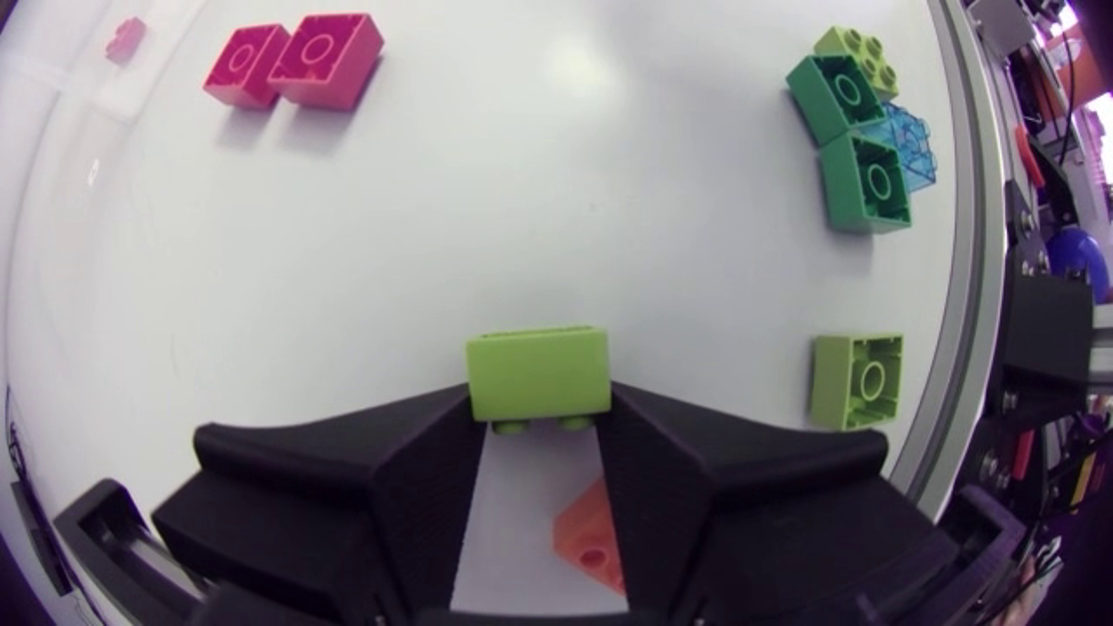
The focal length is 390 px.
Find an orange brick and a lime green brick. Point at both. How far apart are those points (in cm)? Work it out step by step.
Orange brick: at (592, 538), depth ≈ 9.1 cm
Lime green brick: at (541, 372), depth ≈ 8.5 cm
Offset across the image ≈ 5.2 cm
Depth offset = 9.1 - 8.5 = 0.6 cm
Total distance = √(offset across the image² + depth offset²) = √(5.2² + 0.6²) = 5.2 cm
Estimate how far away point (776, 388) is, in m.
0.115
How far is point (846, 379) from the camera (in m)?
0.093
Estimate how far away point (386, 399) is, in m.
0.116
